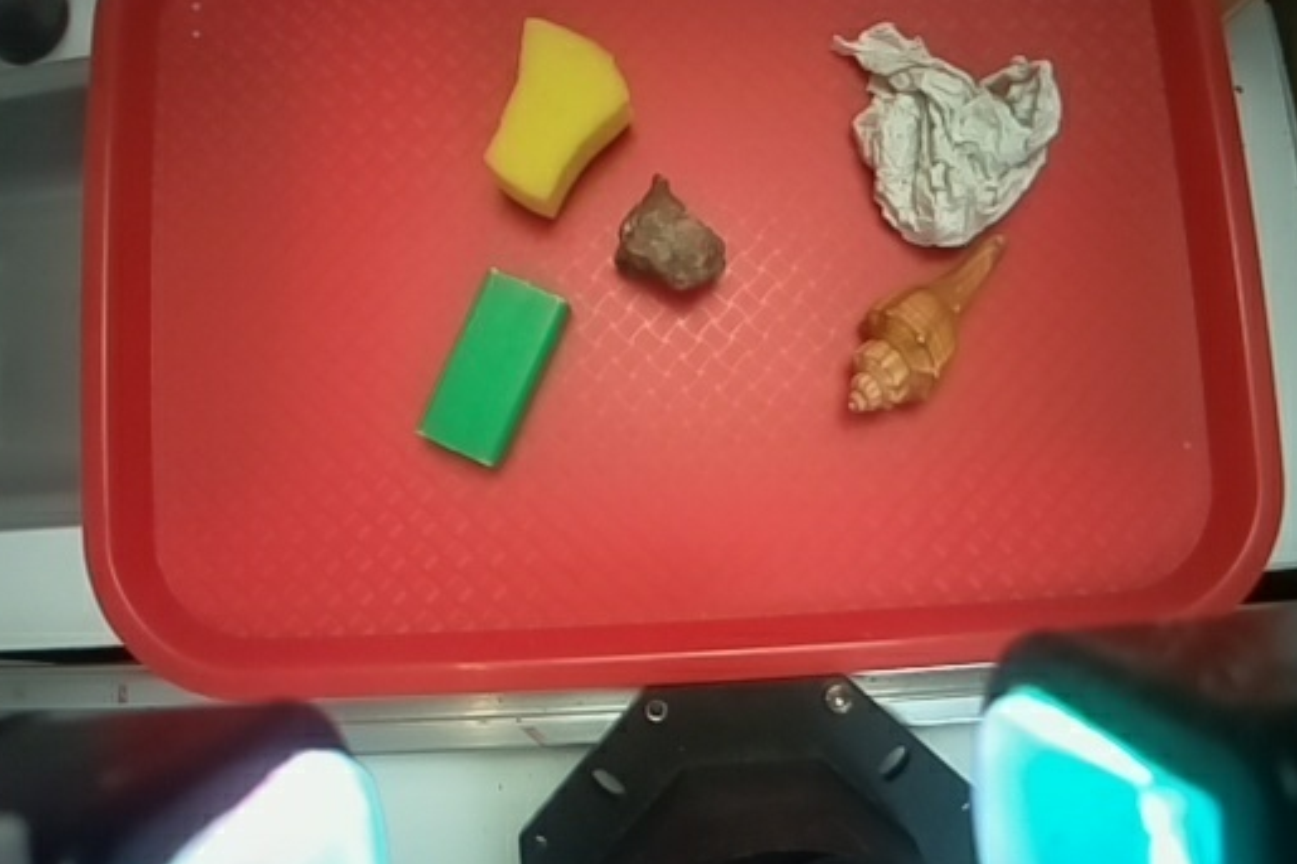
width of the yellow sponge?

3.6 centimetres

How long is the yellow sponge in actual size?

6.0 centimetres

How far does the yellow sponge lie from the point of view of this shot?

27.0 centimetres

